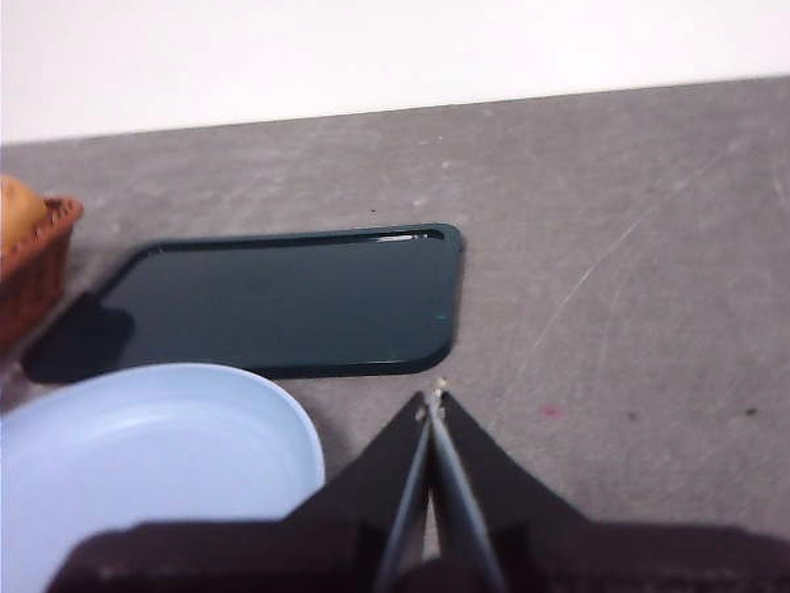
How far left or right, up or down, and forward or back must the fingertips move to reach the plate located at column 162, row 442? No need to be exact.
It needs 14 cm to the left, 11 cm down and 14 cm forward.
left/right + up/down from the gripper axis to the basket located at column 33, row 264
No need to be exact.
Aligning the claw with the basket located at column 33, row 264 in the gripper's frame takes 25 cm to the left and 4 cm down.
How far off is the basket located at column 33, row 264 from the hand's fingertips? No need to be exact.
That's about 34 cm.
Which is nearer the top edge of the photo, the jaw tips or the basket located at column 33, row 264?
The basket located at column 33, row 264 is nearer the top of the photo than the jaw tips.
